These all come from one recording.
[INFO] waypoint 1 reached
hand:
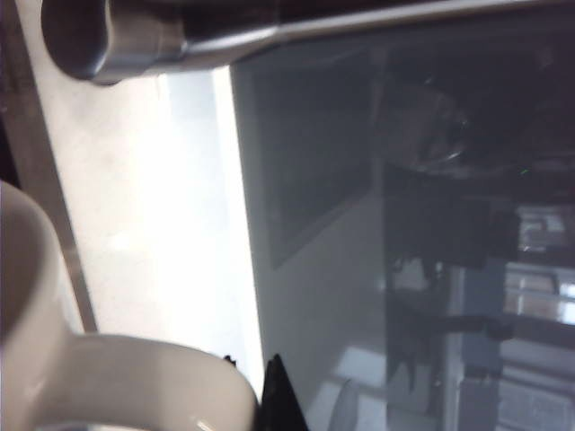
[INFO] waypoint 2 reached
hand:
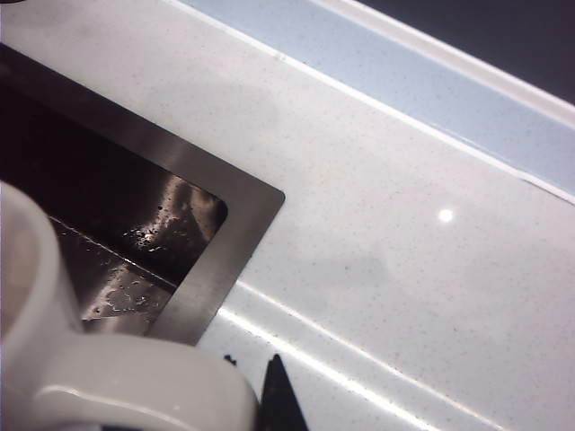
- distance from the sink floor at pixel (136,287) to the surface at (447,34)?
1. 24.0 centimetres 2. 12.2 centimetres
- 1. 24.0 centimetres
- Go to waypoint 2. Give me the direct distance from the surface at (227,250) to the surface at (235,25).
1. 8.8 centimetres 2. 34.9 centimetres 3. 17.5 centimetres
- 3. 17.5 centimetres
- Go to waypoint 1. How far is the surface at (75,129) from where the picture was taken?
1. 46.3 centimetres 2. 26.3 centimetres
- 2. 26.3 centimetres
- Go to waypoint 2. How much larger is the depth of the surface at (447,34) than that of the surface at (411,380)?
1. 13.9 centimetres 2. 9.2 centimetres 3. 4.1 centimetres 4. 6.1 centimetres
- 3. 4.1 centimetres
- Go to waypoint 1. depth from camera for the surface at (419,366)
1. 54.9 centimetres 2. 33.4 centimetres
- 2. 33.4 centimetres
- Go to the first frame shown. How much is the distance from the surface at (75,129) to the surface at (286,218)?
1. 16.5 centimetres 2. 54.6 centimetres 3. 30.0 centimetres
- 1. 16.5 centimetres
